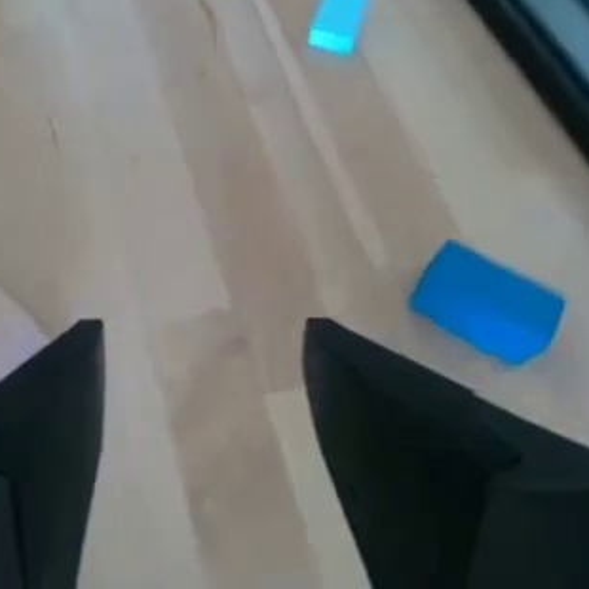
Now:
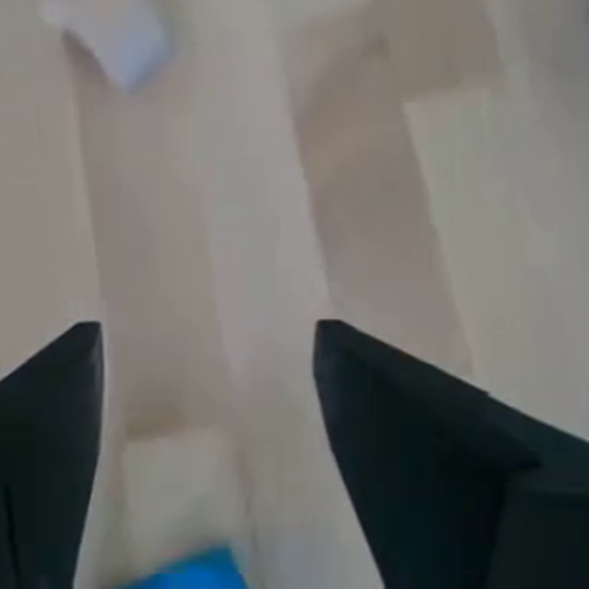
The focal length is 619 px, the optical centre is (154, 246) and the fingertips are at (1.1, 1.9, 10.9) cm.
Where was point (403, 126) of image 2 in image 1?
[265, 415]
